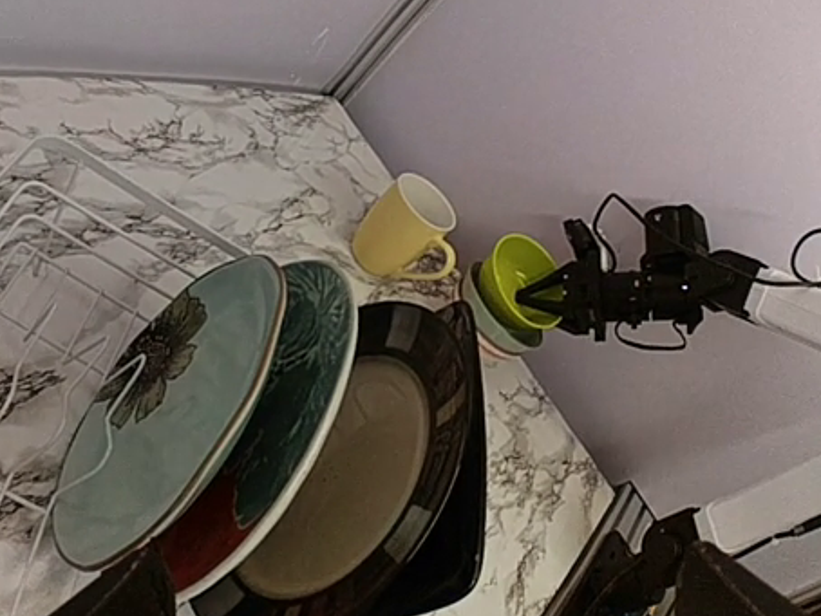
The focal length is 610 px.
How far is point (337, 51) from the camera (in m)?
0.850
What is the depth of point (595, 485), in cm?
73.1
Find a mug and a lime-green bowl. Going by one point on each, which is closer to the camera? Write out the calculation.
Mug: at (411, 219), depth ≈ 62.7 cm
Lime-green bowl: at (519, 261), depth ≈ 70.8 cm
Comparison: 62.7 < 70.8
Closer to the camera: mug
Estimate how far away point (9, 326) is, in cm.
36.2
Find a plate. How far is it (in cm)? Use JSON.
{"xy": [165, 418], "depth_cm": 27.5}
